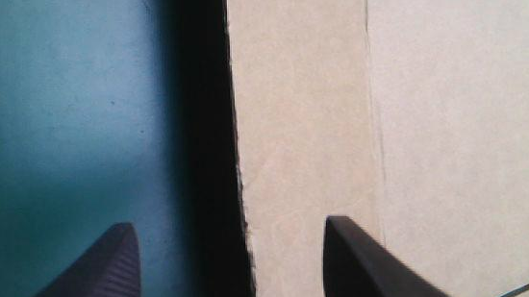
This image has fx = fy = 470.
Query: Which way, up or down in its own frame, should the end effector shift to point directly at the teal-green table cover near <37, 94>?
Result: Move the gripper up.
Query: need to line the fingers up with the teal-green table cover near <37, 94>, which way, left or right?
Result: For the teal-green table cover near <37, 94>, it's left.
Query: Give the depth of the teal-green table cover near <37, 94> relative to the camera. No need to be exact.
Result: 167 millimetres from the camera.
